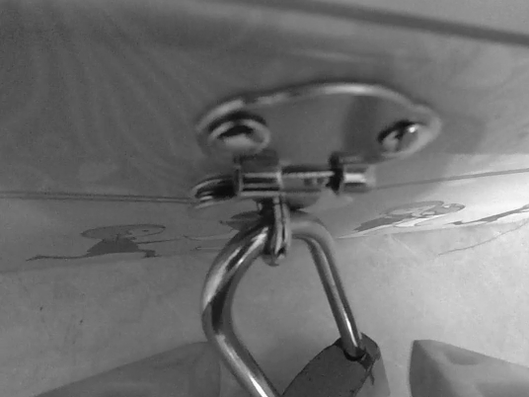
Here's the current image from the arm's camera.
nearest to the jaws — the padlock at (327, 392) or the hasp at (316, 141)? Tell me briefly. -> The nearer one: the padlock.
